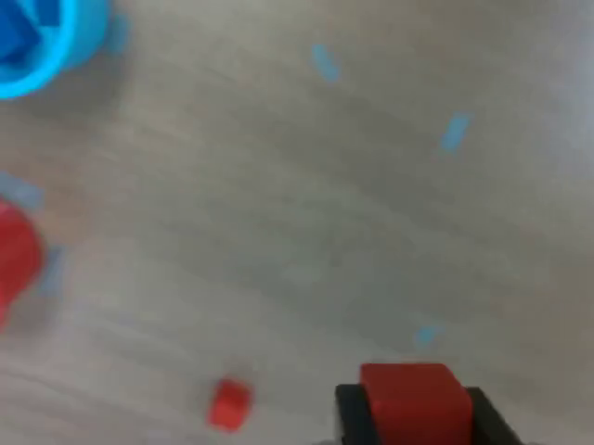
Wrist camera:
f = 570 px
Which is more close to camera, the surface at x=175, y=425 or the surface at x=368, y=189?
surface at x=368, y=189
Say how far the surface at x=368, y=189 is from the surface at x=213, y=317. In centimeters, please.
14.9
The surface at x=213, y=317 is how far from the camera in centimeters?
41.8
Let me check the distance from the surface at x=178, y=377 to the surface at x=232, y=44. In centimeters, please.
25.2
